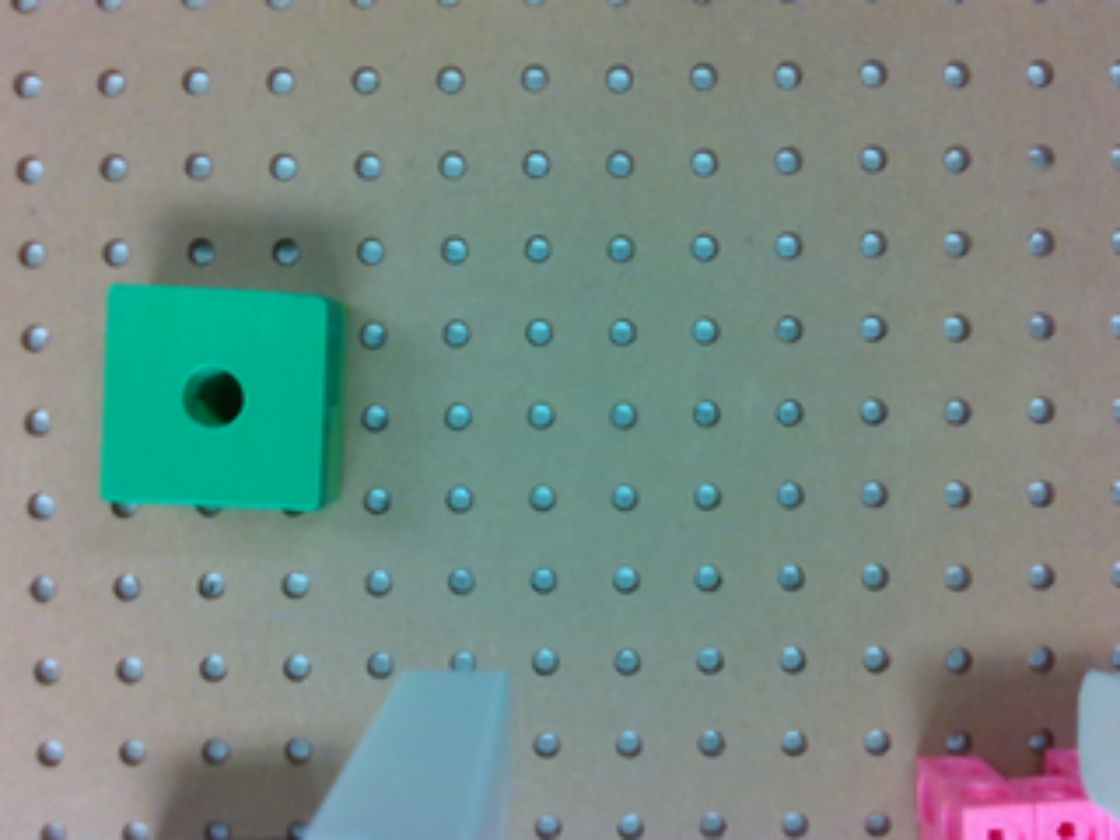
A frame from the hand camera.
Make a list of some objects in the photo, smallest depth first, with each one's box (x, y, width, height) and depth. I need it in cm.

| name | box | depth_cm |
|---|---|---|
| pink plastic block | [917, 756, 119, 84] | 30.2 |
| green square block | [102, 284, 244, 227] | 31.0 |
| pink plastic block | [1046, 749, 36, 31] | 32.5 |

